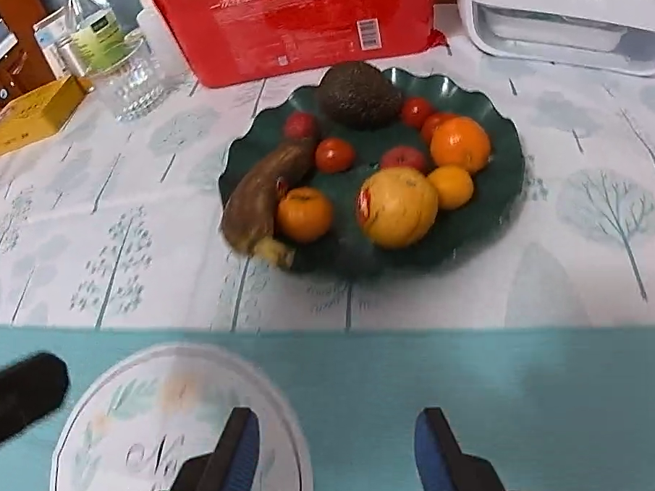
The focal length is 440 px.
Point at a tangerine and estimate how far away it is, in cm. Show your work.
Location: (305, 215)
Opposite edges: (305, 186), (305, 244)
Size in the image = 244 − 186 = 58 px
Physical size ≈ 4.1 cm
Distance = focal length × physical size ÷ size in the image = 440 × 4.1 ÷ 58 = 31.1 cm
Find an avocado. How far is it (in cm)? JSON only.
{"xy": [360, 95], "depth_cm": 34.0}
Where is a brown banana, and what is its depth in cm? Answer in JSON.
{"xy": [261, 199], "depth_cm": 29.3}
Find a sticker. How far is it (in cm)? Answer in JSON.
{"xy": [365, 205], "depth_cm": 27.6}
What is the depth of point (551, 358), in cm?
25.1
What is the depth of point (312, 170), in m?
0.359
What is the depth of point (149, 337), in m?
0.314
